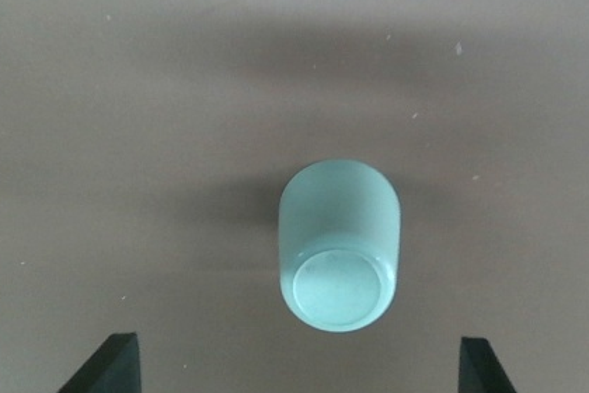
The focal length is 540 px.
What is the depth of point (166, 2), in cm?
29.9
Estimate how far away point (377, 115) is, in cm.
32.0
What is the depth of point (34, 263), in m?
0.354
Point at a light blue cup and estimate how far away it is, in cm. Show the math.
Position in the image: (340, 207)
Edges: (279, 246), (398, 246)
Span in the image = 398 − 279 = 119 px
True span ≈ 6.3 cm
Distance from the camera = focal length × true span ÷ span in the image = 540 × 6.3 ÷ 119 = 28.6 cm
